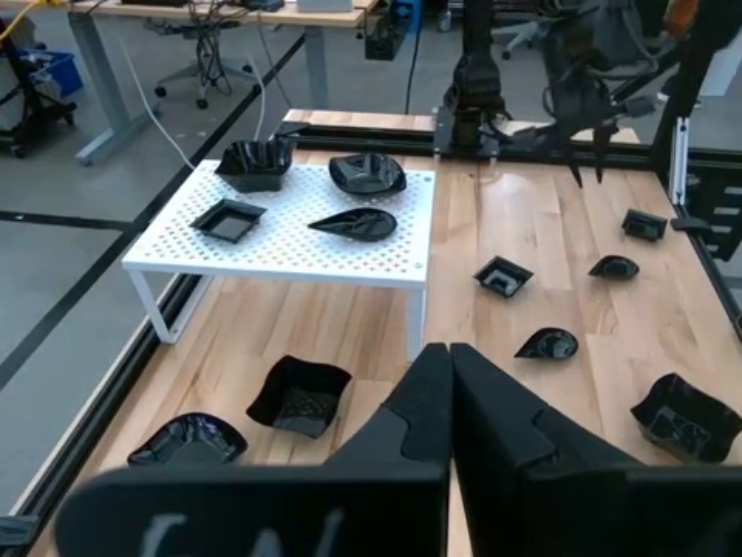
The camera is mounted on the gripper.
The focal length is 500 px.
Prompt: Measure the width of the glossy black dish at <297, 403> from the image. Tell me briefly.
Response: Something like 8.3 cm.

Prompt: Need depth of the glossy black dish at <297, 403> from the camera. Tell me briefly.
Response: About 53.0 cm from the camera.

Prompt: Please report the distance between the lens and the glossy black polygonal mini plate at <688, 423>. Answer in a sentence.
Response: It's 50.7 cm away.

